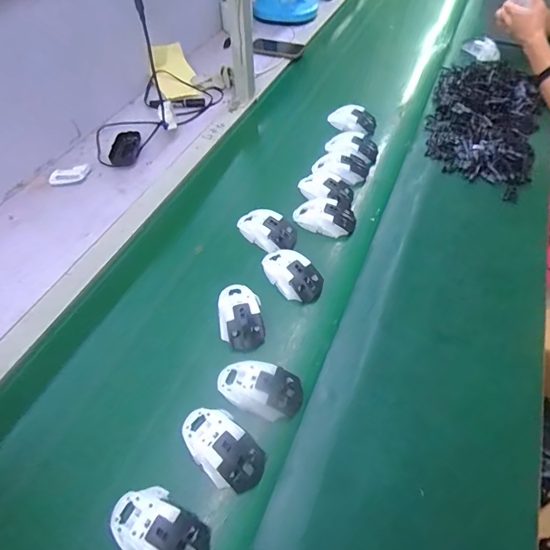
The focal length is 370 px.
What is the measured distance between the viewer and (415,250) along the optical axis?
0.652 meters

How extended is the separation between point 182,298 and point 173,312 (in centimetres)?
2.8

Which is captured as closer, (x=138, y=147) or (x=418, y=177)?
(x=418, y=177)

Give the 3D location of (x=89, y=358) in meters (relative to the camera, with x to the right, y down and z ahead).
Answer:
(-0.279, 0.125, 0.555)

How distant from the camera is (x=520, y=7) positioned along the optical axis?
0.910 meters

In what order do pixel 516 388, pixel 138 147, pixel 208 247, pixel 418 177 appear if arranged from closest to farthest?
pixel 516 388, pixel 208 247, pixel 418 177, pixel 138 147

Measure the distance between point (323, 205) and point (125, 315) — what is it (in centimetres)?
39.2

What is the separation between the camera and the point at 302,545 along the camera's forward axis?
1.357ft

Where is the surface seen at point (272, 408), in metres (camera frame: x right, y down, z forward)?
(-0.004, 0.179, 0.496)

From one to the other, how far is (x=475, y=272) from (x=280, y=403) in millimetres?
387

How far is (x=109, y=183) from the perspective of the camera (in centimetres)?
78.4

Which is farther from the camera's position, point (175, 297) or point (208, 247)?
point (208, 247)

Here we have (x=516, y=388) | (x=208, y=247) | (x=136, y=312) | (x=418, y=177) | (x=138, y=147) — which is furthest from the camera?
(x=138, y=147)

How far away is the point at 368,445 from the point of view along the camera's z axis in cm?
47.3

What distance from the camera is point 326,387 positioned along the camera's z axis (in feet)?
1.697

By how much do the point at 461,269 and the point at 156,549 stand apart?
0.576m

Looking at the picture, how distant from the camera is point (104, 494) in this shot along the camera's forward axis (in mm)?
492

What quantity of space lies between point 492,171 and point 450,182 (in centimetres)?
9.3

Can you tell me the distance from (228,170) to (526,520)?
29.46 inches

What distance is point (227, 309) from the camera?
1.873 feet

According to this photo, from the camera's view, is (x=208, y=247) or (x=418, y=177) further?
(x=418, y=177)

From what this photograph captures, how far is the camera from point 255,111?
3.023 ft

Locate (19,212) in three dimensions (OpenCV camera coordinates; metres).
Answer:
(-0.541, -0.132, 0.781)
